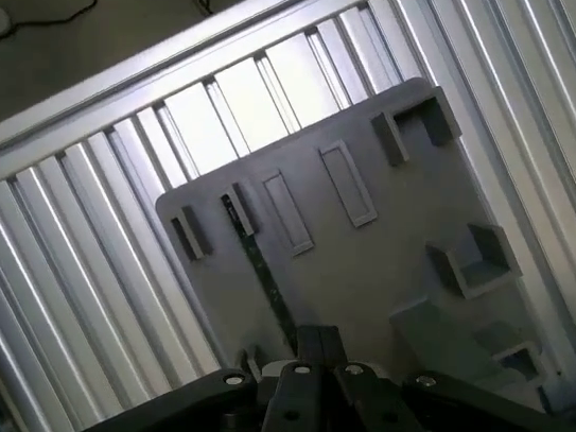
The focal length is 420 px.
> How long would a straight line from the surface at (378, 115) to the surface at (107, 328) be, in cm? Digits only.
24.6
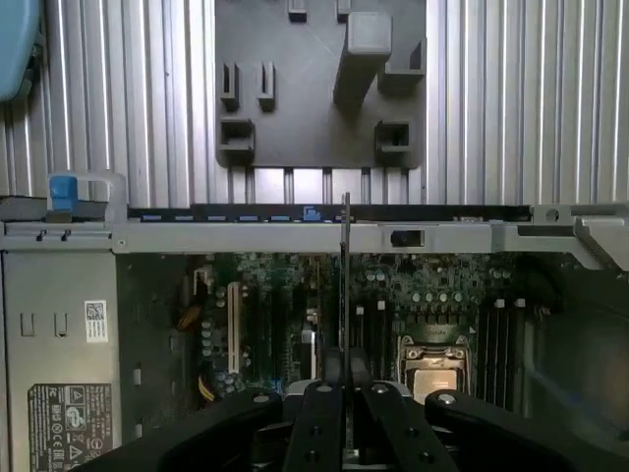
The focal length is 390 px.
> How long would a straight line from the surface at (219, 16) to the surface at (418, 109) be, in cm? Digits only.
21.5
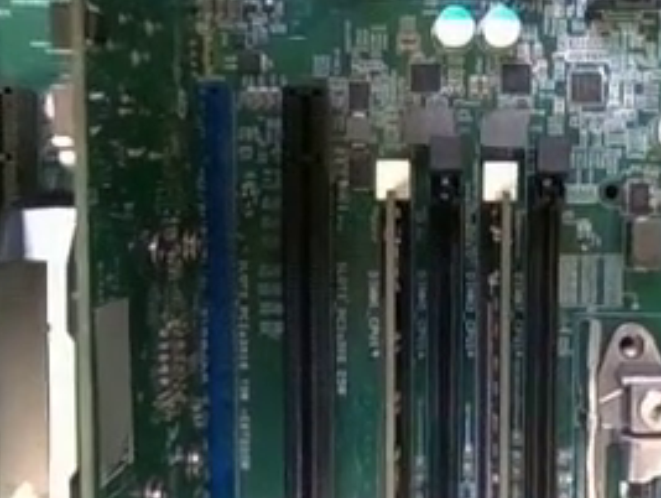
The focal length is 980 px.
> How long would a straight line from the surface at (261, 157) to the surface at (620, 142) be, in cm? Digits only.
7.5
